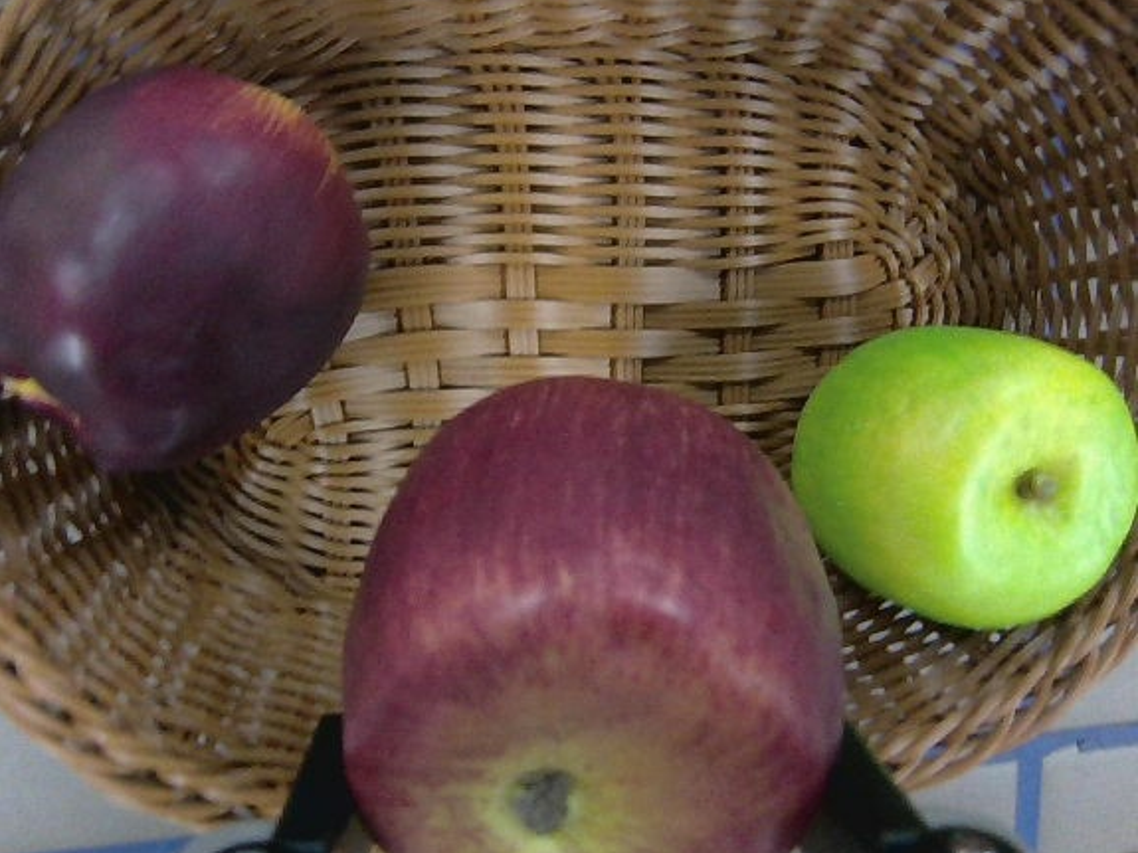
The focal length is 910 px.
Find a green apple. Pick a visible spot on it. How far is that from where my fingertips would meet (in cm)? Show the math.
Where the fingertips would meet: at (578, 755), depth: about 16.0 cm
Green apple: at (964, 466), depth: about 23.0 cm
Ahead = object depth - fingertip depth = 23.0 - 16.0 = 7.0 cm
Right of the fingertips: about 10.2 cm
Down from the fingertips: about -4.6 cm
Straight-line distance = sqrt(ahead^2 + right^2 + down^2) = sqrt(7.0^2 + 10.2^2 + (-4.6)^2) = 13.2 cm
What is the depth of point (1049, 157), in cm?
27.4
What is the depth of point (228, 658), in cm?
24.6
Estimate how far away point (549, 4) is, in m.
0.254
